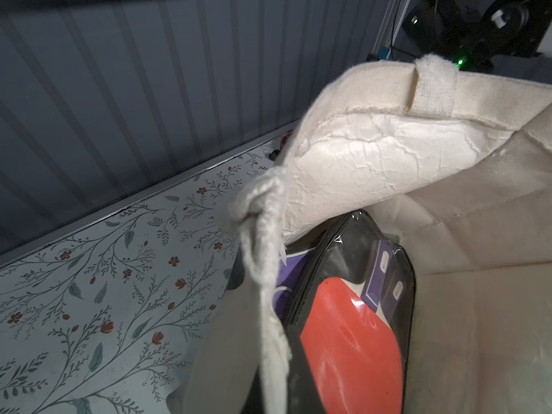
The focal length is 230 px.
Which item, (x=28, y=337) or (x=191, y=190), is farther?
(x=191, y=190)

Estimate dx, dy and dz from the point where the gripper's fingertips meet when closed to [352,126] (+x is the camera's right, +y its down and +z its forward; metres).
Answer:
(0.044, -0.096, 0.044)

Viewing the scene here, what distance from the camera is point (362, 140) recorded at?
146mm

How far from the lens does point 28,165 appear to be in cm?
34.8

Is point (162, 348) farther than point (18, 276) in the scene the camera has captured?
No

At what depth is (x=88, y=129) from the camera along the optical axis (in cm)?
36.5

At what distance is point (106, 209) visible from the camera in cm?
44.8

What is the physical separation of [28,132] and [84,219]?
0.163 metres

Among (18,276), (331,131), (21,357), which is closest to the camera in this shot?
(331,131)

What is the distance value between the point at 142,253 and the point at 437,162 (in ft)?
1.411

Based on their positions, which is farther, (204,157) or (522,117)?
(204,157)

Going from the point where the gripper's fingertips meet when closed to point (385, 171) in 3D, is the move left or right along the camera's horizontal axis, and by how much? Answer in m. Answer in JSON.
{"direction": "right", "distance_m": 0.075}

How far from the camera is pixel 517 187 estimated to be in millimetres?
172

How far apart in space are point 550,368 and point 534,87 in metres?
0.221

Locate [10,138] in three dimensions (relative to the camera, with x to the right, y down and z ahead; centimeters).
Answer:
(-35.4, -8.6, 31.7)

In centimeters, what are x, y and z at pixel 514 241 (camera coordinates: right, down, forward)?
(21.0, 2.9, 19.9)

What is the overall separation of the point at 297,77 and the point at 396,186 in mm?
470

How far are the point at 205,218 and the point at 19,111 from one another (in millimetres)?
278

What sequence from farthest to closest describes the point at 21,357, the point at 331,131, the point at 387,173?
1. the point at 21,357
2. the point at 387,173
3. the point at 331,131

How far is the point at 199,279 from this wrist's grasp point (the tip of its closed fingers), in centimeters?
32.0

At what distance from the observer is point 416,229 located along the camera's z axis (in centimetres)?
28.6

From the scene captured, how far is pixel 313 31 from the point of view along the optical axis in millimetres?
495

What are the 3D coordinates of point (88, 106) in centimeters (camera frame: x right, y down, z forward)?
(-27.4, -13.7, 34.5)

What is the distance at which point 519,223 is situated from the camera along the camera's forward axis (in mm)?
187

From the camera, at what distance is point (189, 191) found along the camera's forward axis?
1.576 feet

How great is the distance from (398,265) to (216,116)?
0.420 m

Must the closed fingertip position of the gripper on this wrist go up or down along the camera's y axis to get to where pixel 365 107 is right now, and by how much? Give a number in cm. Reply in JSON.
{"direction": "up", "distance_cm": 10.5}
